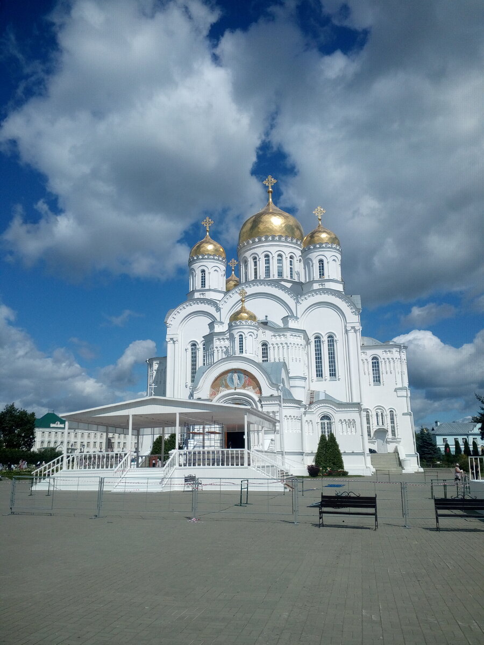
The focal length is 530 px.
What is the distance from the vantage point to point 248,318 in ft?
114

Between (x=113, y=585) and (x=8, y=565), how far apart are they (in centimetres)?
206

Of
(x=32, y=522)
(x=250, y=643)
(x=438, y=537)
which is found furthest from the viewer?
(x=32, y=522)

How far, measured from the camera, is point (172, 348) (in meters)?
40.1

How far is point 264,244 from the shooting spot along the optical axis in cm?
4294

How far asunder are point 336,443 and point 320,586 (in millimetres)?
27073

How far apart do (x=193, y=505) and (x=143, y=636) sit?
774cm

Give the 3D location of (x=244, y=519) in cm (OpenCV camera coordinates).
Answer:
(6, 462, 1234)

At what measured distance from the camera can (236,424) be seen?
30.4 m

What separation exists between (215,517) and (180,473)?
9.81 meters

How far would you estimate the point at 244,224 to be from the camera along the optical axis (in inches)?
1770

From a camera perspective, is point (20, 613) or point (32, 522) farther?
point (32, 522)

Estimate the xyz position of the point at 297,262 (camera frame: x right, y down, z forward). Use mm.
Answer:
(4592, -4991, 43406)

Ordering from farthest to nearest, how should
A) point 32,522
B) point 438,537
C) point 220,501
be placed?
point 220,501 → point 32,522 → point 438,537

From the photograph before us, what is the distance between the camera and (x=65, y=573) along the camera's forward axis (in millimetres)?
7094

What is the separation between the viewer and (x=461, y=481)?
1736cm

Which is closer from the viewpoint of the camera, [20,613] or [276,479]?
[20,613]

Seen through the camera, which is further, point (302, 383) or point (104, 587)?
point (302, 383)

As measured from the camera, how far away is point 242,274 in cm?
4431

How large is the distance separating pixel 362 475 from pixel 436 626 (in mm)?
28009

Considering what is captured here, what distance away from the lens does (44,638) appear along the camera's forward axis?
475cm

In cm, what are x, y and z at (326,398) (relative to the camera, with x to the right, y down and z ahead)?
(559, 505, 3494)

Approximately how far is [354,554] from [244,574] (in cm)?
220
